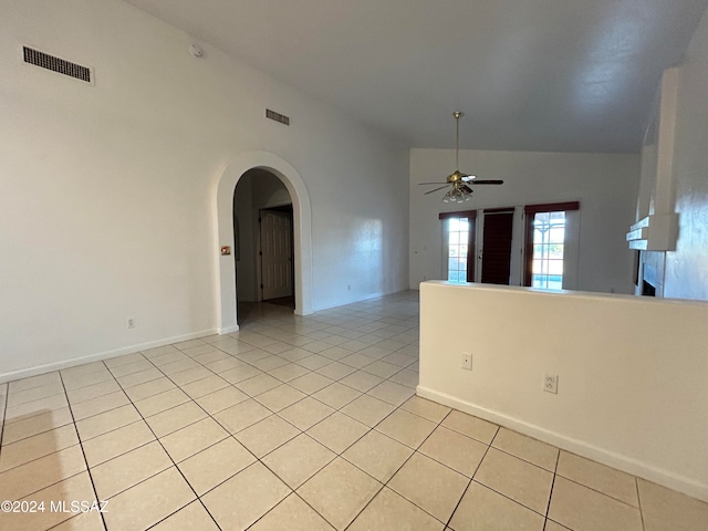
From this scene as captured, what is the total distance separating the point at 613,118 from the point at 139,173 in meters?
5.93

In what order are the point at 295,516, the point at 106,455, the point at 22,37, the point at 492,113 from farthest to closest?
1. the point at 492,113
2. the point at 22,37
3. the point at 106,455
4. the point at 295,516

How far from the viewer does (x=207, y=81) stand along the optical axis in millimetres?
3721

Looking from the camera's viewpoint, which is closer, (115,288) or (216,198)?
(115,288)

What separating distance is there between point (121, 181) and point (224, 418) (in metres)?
2.77

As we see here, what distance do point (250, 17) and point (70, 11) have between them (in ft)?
5.42

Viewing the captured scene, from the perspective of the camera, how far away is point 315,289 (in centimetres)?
523

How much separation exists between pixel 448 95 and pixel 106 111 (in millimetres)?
4055

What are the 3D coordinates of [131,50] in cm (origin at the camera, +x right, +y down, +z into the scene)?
(-241, -233, 314)

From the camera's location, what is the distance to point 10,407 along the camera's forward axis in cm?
220

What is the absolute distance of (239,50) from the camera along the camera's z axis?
3.77 m

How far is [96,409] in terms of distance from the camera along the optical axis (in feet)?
7.09

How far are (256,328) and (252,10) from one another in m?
3.82

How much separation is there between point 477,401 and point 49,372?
3.86 metres

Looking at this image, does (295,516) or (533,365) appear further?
(533,365)

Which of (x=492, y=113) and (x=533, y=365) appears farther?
(x=492, y=113)

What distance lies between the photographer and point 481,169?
6.69m

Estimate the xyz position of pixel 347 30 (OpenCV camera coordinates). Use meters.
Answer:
(-0.06, -2.50, 3.08)

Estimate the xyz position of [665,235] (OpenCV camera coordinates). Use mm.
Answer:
(2847, -278, 2656)

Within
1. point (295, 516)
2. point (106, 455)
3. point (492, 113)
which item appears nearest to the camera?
point (295, 516)

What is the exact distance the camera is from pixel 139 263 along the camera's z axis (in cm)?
330

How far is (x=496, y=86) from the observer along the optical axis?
3.51 m

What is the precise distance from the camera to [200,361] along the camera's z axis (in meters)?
3.08
